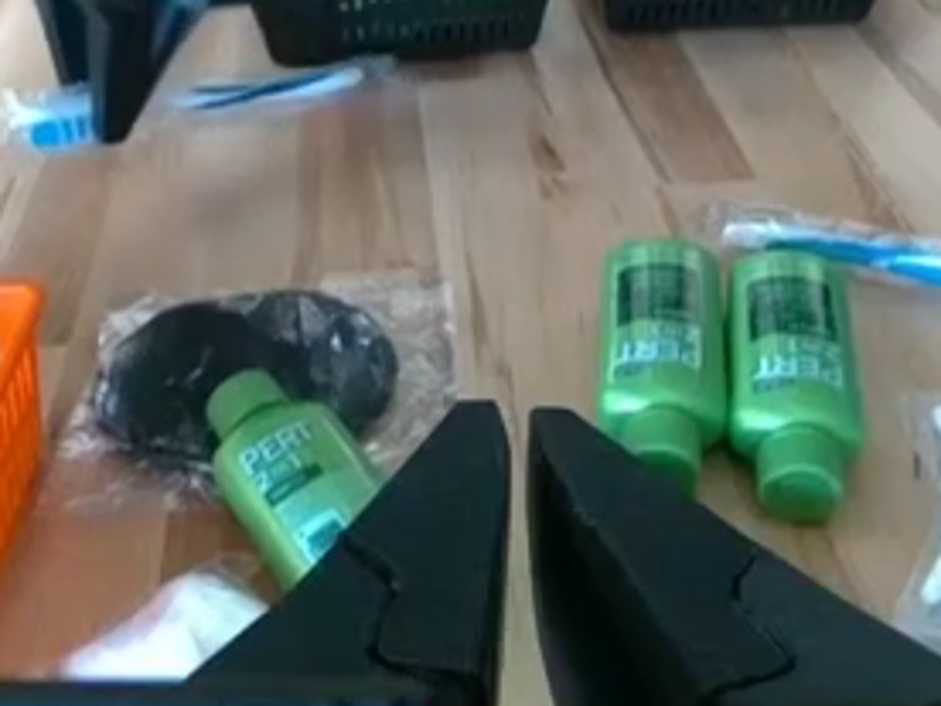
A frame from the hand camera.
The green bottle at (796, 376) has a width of 3.6 cm.
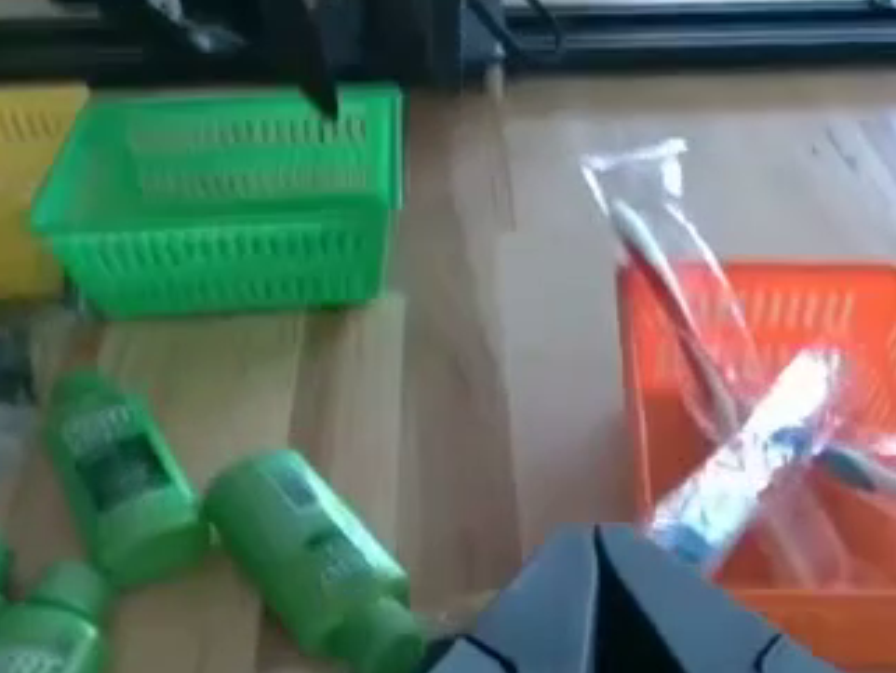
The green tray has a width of 15.0 cm.
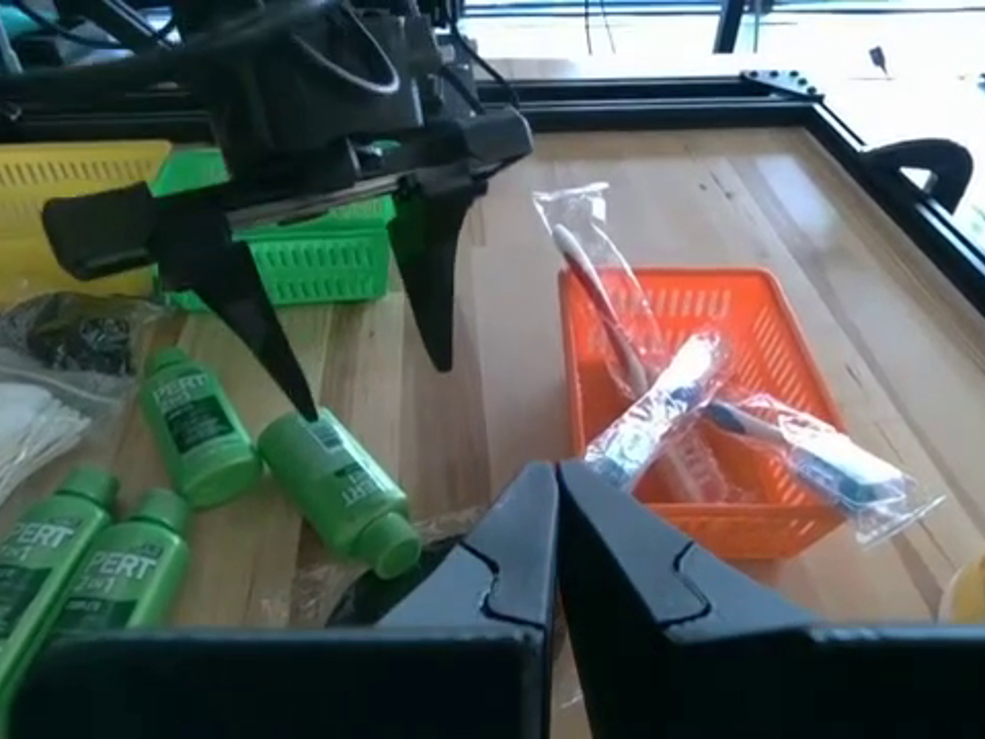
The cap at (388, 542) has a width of 2.4 cm.
